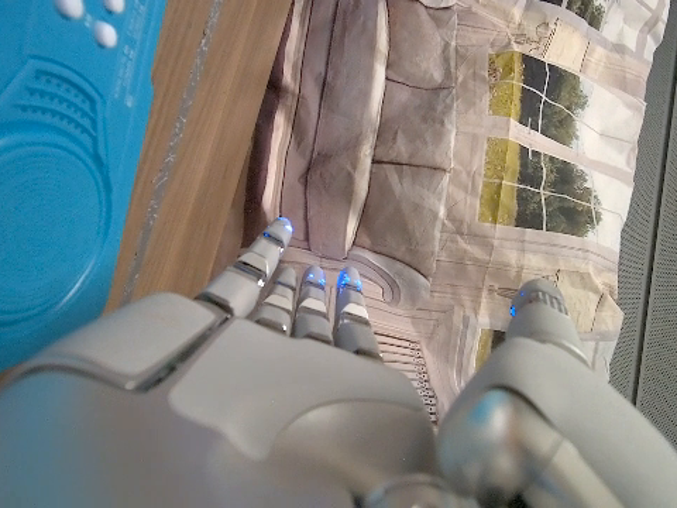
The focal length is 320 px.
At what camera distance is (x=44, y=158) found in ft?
0.342

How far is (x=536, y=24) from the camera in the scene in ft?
2.272

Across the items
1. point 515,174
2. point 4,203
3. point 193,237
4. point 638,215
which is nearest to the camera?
point 4,203

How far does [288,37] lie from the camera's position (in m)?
0.599

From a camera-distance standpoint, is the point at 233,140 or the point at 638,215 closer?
the point at 233,140

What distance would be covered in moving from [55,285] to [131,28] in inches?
3.66

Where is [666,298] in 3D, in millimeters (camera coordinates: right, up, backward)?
(1236, -156, -1145)

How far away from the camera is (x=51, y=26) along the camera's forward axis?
0.314 ft

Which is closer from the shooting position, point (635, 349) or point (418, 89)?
point (418, 89)

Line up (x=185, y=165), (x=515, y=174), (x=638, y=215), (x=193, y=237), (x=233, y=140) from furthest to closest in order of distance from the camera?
(x=638, y=215)
(x=515, y=174)
(x=233, y=140)
(x=193, y=237)
(x=185, y=165)

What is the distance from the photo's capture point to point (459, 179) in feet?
1.902

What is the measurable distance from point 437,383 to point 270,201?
417 mm

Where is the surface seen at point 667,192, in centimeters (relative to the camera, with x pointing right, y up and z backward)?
(134.1, 22.9, -125.1)

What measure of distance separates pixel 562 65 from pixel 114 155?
0.840 meters

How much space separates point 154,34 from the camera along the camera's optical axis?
0.137 meters

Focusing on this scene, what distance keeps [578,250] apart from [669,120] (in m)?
1.347

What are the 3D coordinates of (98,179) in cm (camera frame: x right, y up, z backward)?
(-9.4, 2.7, -12.9)

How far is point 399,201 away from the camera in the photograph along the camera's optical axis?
0.586m

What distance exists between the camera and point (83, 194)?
0.123 metres

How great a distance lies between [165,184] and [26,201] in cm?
20.5

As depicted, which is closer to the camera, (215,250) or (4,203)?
(4,203)

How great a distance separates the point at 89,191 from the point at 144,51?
57 mm

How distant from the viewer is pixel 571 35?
0.702m
